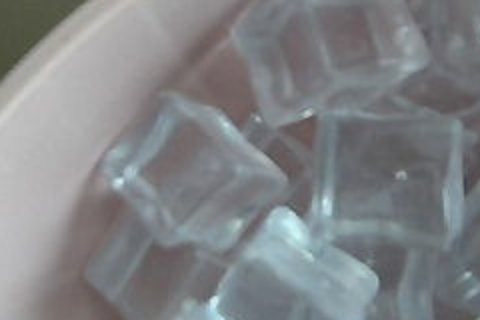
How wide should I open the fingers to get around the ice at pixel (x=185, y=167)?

27 mm

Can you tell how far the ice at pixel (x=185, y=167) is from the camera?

167 mm

